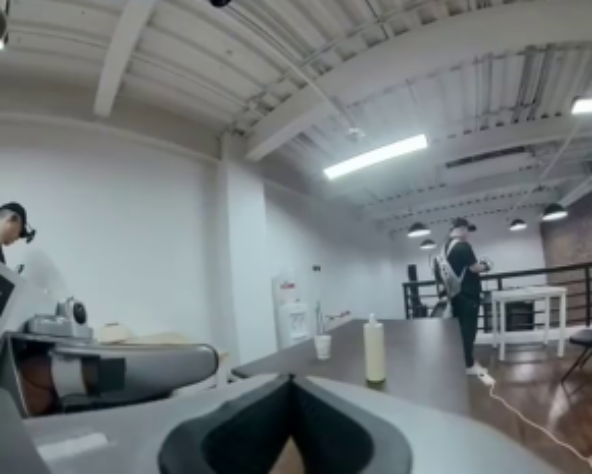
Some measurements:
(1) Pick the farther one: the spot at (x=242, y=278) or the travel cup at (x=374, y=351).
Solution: spot at (x=242, y=278)
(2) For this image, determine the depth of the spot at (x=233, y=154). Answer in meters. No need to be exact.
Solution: 2.3
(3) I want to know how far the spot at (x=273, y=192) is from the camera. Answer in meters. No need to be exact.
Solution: 3.0
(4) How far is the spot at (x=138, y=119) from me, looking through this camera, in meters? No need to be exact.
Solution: 1.6
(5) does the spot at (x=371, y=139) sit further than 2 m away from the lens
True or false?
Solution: True
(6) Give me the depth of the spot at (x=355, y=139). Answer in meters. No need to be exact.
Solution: 1.9
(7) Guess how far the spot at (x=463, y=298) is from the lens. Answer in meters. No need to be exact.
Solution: 1.6
